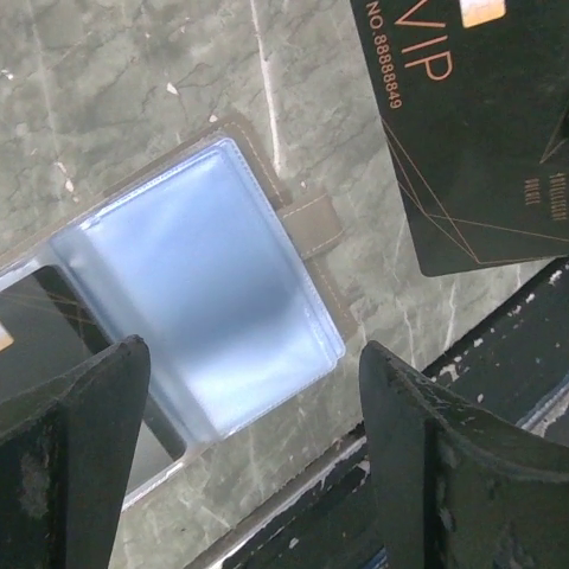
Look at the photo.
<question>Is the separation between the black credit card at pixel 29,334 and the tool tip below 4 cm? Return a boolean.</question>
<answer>False</answer>
